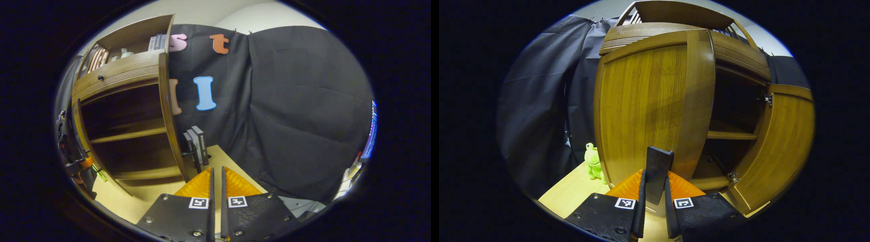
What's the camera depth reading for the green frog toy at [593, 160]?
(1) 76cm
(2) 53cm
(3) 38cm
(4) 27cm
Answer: (3) 38cm
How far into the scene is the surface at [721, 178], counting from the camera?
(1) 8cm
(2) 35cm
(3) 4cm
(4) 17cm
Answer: (2) 35cm
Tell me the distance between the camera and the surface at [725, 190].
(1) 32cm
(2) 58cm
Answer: (1) 32cm
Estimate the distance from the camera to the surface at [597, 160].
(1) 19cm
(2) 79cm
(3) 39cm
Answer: (3) 39cm
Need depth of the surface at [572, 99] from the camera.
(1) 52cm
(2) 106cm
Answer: (1) 52cm
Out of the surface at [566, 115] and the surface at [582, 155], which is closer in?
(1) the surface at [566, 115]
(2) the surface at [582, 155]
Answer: (1) the surface at [566, 115]
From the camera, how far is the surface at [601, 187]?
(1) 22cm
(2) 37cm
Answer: (2) 37cm
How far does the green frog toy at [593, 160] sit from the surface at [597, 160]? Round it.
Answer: 2cm
